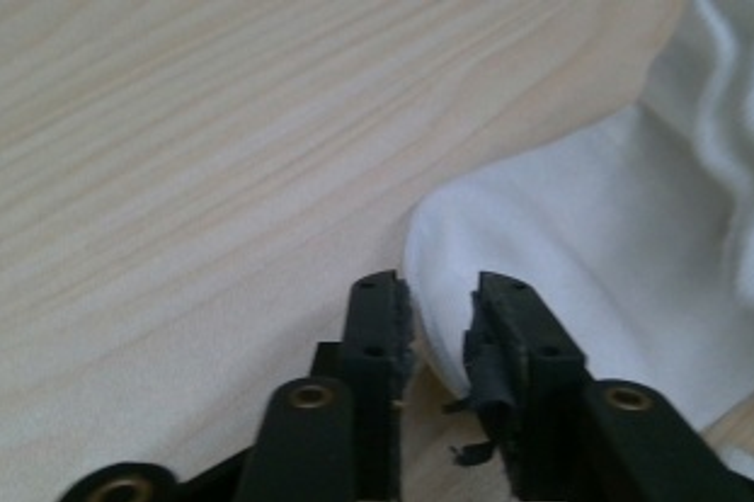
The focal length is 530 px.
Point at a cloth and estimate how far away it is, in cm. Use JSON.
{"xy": [689, 236], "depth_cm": 12.6}
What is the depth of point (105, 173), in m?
0.14
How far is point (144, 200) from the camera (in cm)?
13.6
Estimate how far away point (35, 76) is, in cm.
15.0
